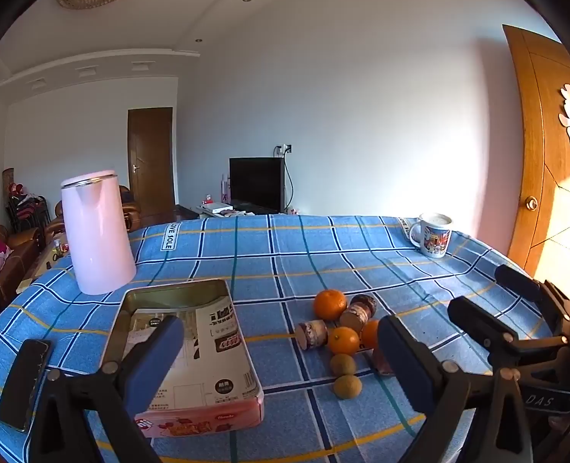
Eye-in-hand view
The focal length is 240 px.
the spot at [300, 263] observed depth: 465 mm
the spot at [169, 267] depth from viewpoint: 427 mm
lens-to-spot at [382, 133] distance: 1262 mm
greater camera distance (the spot at [417, 241], the spot at [380, 277]): the spot at [417, 241]
farther from viewpoint the spot at [157, 145] vs the spot at [243, 123]: the spot at [157, 145]
estimated 3D distance, the spot at [157, 145] to the spot at [380, 277]: 4511 mm
